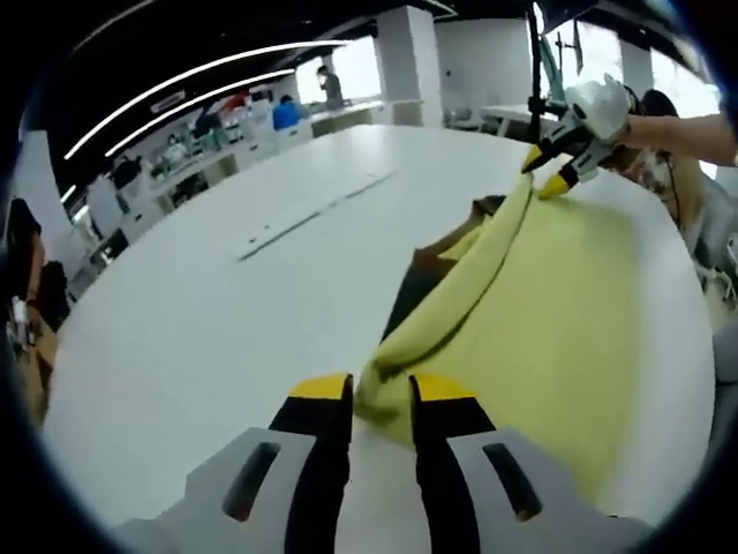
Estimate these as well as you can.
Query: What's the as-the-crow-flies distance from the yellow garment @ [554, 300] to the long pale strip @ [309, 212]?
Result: About 0.313 m
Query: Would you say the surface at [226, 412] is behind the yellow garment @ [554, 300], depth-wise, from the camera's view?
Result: No
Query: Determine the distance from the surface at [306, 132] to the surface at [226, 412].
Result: About 2.434 m
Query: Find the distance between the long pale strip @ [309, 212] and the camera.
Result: About 0.332 m
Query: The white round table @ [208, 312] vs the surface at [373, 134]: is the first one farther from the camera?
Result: No
